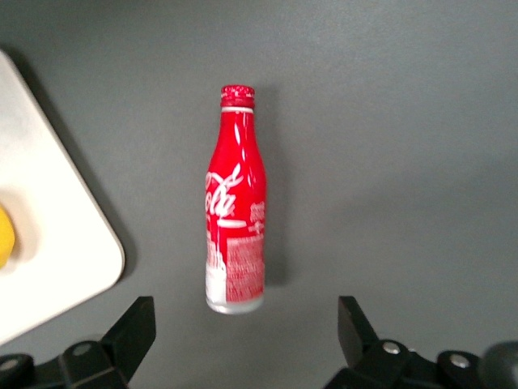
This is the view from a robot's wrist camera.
**Question:** If one were laid flat on top of the other, which could completely hide the other from above, the bottle seen at (235, 227) or the red cap seen at (238, 94)?
**Answer:** the bottle

**Question:** Which of the red cap seen at (238, 94) or the bottle seen at (235, 227) would leave more free room in a box after being packed?
**Answer:** the red cap

